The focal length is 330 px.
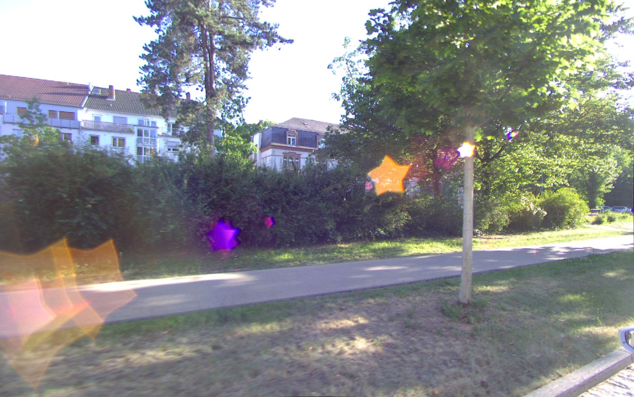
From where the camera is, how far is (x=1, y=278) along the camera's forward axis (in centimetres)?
610

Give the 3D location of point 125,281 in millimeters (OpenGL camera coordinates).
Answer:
(-3860, -1541, -6481)

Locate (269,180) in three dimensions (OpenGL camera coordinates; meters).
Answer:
(-1.34, 0.51, -8.70)

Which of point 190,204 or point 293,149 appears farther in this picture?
point 293,149

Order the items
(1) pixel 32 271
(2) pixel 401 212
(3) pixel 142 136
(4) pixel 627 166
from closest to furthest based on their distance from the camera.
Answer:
(1) pixel 32 271
(2) pixel 401 212
(3) pixel 142 136
(4) pixel 627 166

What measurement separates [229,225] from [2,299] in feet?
13.0

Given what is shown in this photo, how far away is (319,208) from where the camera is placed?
9.29 metres

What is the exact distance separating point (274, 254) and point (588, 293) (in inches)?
266

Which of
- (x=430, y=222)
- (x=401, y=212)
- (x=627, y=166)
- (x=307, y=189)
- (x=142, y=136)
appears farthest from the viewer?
(x=627, y=166)

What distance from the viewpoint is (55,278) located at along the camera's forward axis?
6.21 meters

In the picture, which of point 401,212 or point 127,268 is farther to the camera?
point 401,212

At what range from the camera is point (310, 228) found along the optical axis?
892 centimetres

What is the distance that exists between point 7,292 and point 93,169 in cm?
269

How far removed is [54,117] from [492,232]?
1974 inches

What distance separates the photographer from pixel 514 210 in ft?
48.8

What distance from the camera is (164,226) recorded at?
6868mm

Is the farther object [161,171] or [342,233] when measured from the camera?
[342,233]

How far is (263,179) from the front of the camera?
8.98m

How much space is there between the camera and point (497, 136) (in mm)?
3732

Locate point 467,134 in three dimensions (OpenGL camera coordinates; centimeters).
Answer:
(167, 71, -366)

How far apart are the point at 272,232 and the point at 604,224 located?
22983mm

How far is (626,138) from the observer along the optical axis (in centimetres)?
1291

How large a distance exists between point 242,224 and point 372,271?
10.6 feet
